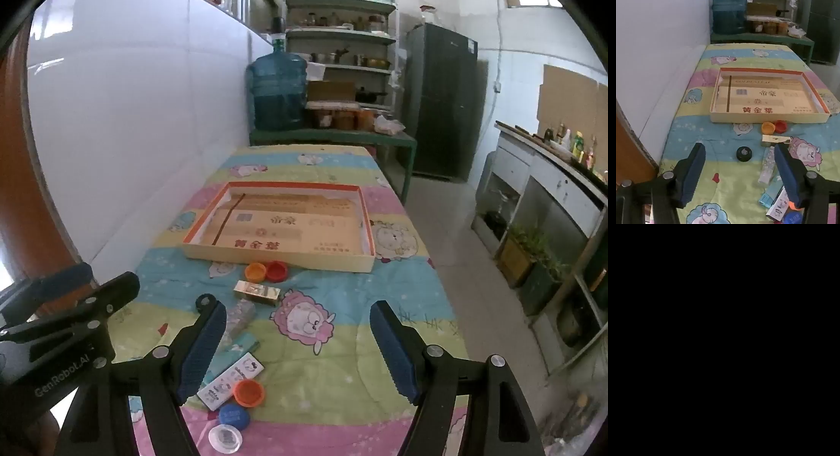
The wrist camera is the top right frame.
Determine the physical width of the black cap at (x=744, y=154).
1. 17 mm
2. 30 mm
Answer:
2
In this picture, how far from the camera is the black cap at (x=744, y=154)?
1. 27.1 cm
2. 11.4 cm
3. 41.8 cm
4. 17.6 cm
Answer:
1
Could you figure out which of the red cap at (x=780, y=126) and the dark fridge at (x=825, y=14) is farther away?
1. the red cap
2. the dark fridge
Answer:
2
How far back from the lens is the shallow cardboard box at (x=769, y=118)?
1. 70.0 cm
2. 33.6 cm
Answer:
2
